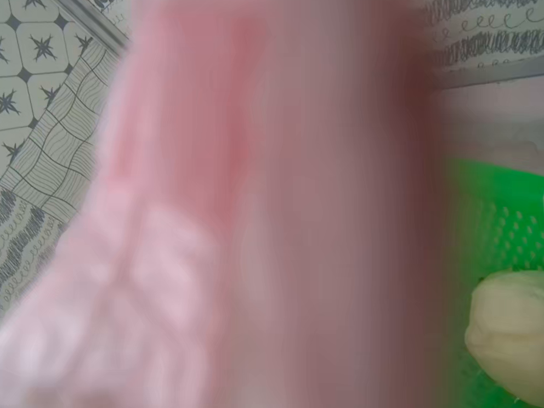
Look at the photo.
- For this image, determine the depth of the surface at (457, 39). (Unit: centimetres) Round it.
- 42 centimetres, roughly.
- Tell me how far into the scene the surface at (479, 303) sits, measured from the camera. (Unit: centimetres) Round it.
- 25 centimetres.
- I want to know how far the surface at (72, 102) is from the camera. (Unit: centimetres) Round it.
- Roughly 64 centimetres.
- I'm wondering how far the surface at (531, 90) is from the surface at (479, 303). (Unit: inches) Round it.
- The distance is about 9 inches.
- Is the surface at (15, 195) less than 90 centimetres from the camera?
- Yep
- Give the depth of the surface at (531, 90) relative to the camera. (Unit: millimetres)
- About 380 millimetres.
